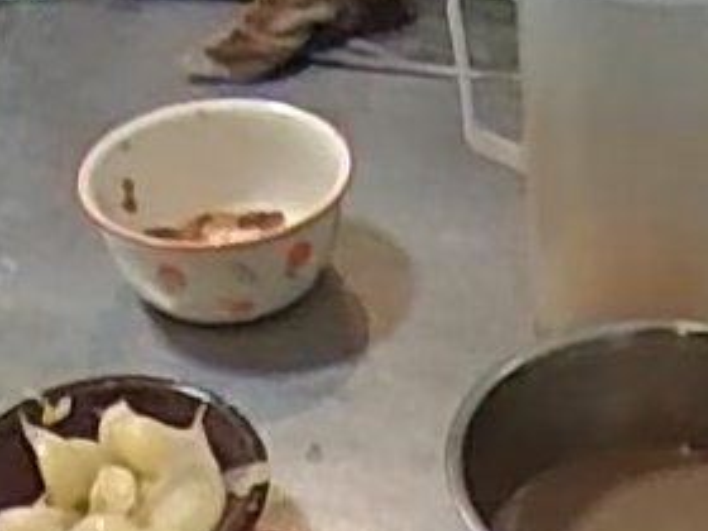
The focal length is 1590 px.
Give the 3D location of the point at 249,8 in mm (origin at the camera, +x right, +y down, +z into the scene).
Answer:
(-62, -153, 965)

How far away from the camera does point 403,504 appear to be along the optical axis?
666mm

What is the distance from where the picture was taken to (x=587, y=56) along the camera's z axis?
2.127ft

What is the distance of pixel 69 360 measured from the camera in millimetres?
764

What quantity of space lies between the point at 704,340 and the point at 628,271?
16.8 cm

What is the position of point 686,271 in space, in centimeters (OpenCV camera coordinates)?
(16.1, 0.3, 76.3)

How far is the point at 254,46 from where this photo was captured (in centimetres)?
95.9

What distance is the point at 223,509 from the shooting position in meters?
0.631

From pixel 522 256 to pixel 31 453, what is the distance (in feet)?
0.858

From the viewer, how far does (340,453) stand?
696 mm

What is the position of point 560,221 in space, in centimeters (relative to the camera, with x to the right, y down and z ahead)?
(10.0, -2.1, 77.0)

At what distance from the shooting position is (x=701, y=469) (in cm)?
61.9

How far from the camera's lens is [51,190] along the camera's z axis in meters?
0.871

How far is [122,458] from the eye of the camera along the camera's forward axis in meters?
0.654
